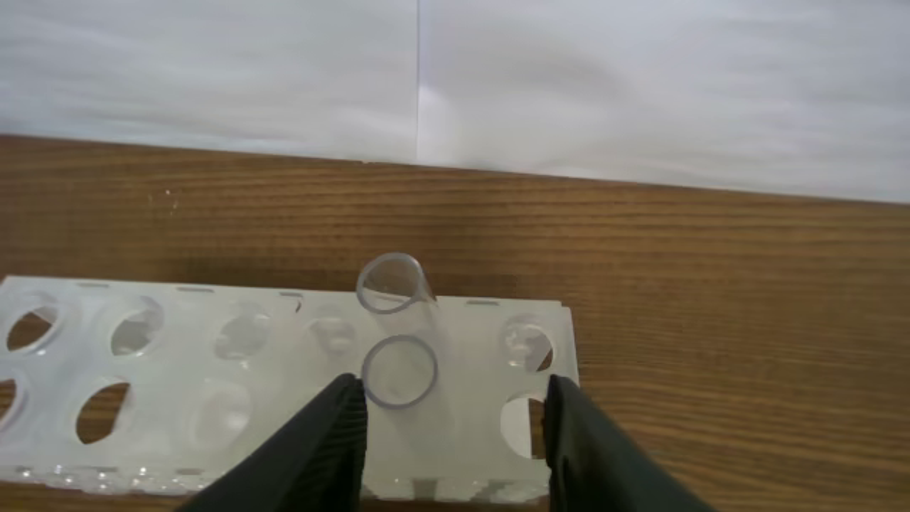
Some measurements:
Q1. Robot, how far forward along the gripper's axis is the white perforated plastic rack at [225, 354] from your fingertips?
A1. 0.033 metres

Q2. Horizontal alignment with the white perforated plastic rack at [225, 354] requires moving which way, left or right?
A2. left

